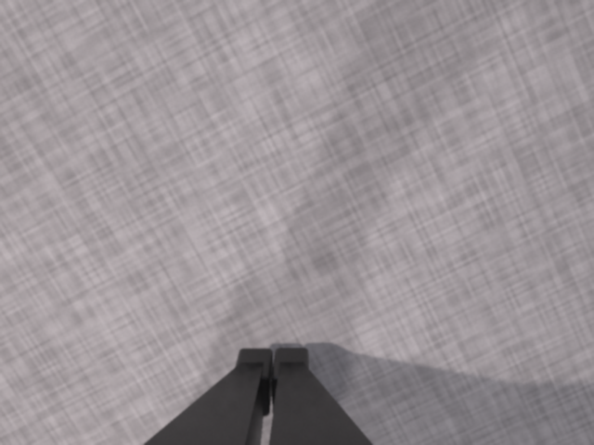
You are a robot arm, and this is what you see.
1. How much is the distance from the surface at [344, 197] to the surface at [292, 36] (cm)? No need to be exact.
Approximately 5 cm
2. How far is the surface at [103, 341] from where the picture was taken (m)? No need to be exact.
Approximately 0.19 m
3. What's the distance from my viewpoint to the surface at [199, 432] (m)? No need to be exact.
Approximately 0.12 m
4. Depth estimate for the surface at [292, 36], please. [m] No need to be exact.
Approximately 0.17 m
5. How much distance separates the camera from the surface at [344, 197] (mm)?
Approximately 184 mm
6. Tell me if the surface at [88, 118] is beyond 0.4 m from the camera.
No
